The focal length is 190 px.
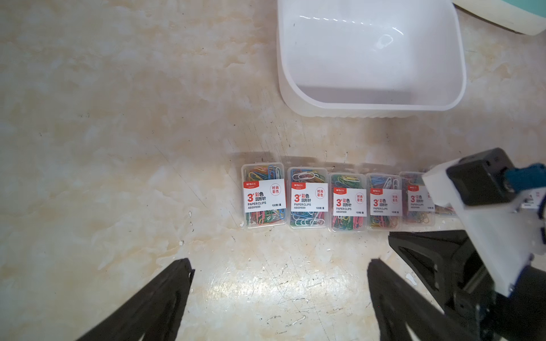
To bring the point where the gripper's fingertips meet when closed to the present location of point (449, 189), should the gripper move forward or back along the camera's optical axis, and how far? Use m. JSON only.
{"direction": "forward", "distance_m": 0.055}

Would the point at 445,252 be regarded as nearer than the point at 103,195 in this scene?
Yes

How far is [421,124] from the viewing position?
0.969ft

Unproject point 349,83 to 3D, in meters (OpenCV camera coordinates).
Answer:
(0.109, -0.110, 0.278)

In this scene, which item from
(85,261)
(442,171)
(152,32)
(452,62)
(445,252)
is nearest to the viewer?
(442,171)

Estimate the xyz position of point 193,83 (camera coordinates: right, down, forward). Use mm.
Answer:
(-101, -95, 238)

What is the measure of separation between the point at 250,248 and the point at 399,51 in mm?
352

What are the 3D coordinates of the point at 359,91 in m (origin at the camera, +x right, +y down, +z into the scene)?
(0.125, -0.100, 0.280)

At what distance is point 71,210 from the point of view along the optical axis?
7.97 inches

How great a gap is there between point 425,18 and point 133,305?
42.9 centimetres

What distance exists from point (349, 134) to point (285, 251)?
17.3cm

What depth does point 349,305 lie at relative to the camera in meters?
0.249

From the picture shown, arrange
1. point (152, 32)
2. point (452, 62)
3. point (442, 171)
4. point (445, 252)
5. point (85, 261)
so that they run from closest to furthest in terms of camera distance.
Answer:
point (442, 171), point (445, 252), point (85, 261), point (152, 32), point (452, 62)

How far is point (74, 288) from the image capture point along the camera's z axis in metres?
0.197

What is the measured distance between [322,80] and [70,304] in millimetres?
377

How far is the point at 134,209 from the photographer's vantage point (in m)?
0.213

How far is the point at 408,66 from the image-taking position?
30.0cm

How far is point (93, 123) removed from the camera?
0.213m

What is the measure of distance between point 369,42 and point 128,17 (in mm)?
327

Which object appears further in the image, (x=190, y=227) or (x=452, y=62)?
(x=452, y=62)

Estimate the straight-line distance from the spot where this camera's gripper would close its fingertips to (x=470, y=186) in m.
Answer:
0.152

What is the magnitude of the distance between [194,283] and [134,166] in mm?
142

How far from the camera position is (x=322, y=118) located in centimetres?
26.7

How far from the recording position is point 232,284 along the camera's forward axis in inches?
8.88

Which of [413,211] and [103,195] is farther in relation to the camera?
[413,211]

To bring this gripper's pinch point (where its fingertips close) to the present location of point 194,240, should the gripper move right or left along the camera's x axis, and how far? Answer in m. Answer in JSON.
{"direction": "left", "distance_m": 0.094}

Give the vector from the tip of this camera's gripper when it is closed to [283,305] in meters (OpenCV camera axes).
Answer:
(0.011, 0.112, 0.138)
